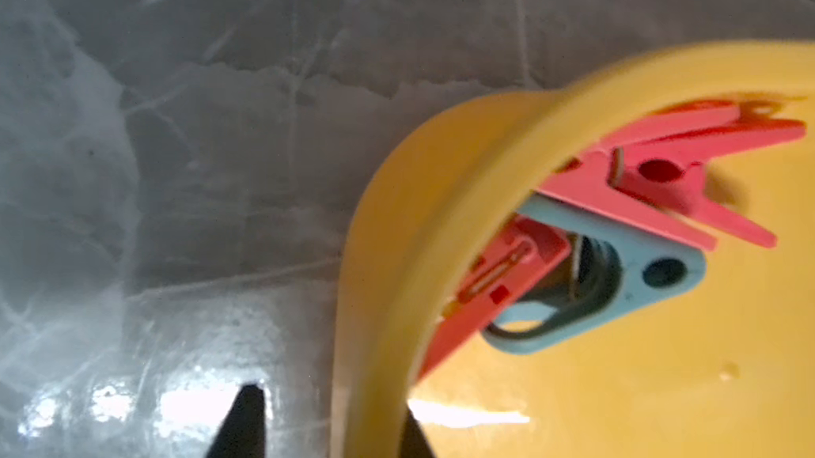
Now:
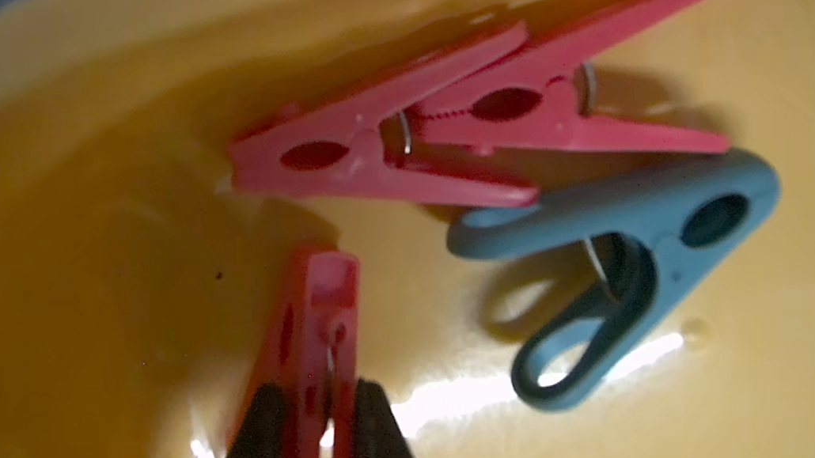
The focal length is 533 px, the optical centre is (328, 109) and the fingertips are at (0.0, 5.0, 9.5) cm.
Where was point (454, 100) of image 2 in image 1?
[633, 154]
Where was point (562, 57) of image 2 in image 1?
[700, 150]
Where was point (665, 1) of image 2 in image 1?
[767, 139]
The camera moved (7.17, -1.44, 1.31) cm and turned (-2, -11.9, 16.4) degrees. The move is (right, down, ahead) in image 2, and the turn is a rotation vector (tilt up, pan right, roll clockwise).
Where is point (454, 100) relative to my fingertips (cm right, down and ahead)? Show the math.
Same point in image 1: (633, 154)
Lens distortion: small
Corrected for the turn = (633, 154) rotated by (2, 11.9, -16.4) degrees = (799, 22)
Shift in x = 799 - 454 = 345 px
Pixels from centre = 799 - 328 = 471 px
Depth = (focal length × move right - pixels from centre × move ahead) / shift = (533 × 7.17 - 471 × 1.31) / 345 = (3821.61 - 617.01) / 345 = 3204.6 / 345 = 9.3 cm
Right of the camera = (x - centre x) × depth / focal length = (454 - 328) × 9.3 / 533 = 2.2 cm
Down from the camera = (y - centre y) × depth / focal length = (100 - 109) × 9.3 / 533 = -0.2 cm
Offset = (right, down, depth) - fingertips = (2.2, -0.2, 9.3) - (0.0, 5.0, 9.5) = (2.2, -5.2, -0.2) cm
Between the fingers? no
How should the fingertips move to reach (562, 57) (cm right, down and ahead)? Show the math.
Same point in image 1: (700, 150)
Lens distortion: small
Corrected for the turn = (700, 150) rotated by (2, 11.9, -16.4) degrees = (888, -8)
Shift in x = 888 - 562 = 326 px
Pixels from centre = 888 - 328 = 560 px
Depth = (focal length × move right - pixels from centre × move ahead) / shift = (533 × 7.17 - 560 × 1.31) / 326 = (3821.61 - 733.6) / 326 = 3088.01 / 326 = 9.5 cm
Right of the camera = (x - centre x) × depth / focal length = (562 - 328) × 9.5 / 533 = 4.2 cm
Down from the camera = (y - centre y) × depth / focal length = (57 - 109) × 9.5 / 533 = -0.9 cm
Offset = (right, down, depth) - fingertips = (4.2, -0.9, 9.5) - (0.0, 5.0, 9.5) = (4.2, -5.9, 0.0) cm
Between the fingers? no
